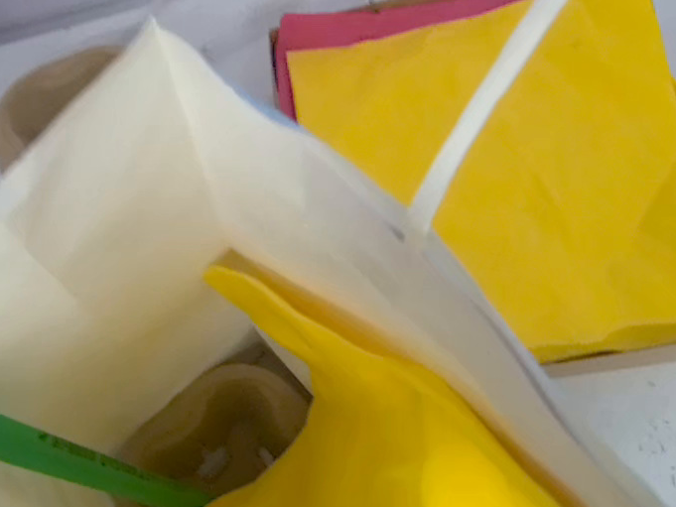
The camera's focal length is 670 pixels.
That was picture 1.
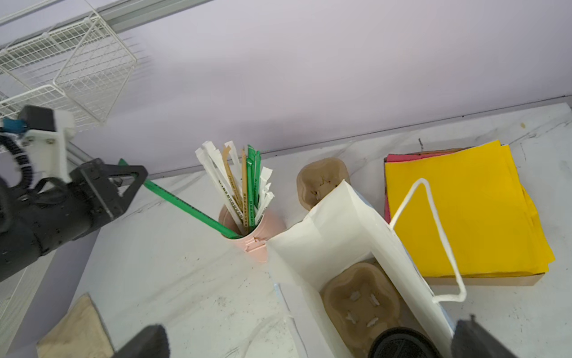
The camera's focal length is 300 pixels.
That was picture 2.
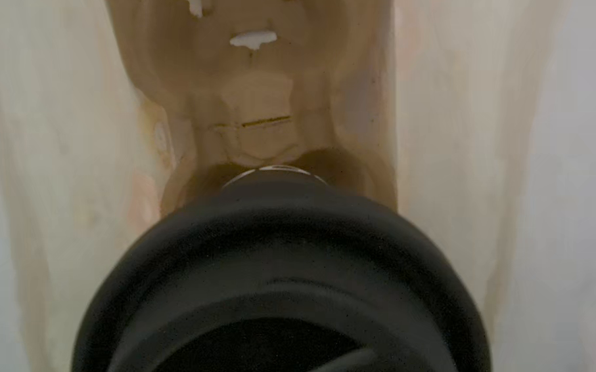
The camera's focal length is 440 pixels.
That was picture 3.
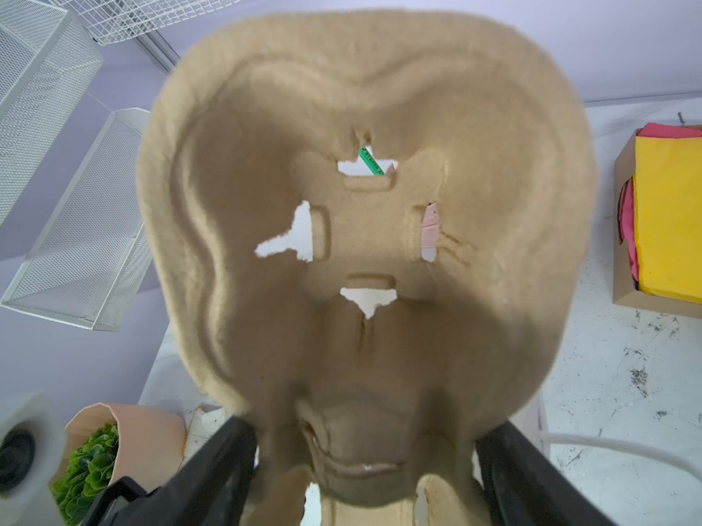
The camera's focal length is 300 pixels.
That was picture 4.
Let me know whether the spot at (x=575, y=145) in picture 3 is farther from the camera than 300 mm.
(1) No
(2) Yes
1
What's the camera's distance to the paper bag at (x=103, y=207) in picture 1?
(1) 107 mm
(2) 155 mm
2
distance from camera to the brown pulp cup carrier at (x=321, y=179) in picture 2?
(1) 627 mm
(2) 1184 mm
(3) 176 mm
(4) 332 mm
1
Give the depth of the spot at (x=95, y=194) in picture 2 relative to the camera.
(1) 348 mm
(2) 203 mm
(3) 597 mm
1
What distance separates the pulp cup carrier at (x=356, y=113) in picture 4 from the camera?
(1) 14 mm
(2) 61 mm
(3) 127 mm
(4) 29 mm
2
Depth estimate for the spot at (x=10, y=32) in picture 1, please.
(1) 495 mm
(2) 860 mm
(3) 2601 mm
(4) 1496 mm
1
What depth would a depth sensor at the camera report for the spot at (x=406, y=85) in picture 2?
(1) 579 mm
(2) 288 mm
1
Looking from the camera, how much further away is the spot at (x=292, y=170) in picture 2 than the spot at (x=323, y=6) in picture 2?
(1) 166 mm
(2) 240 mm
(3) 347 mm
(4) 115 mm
2
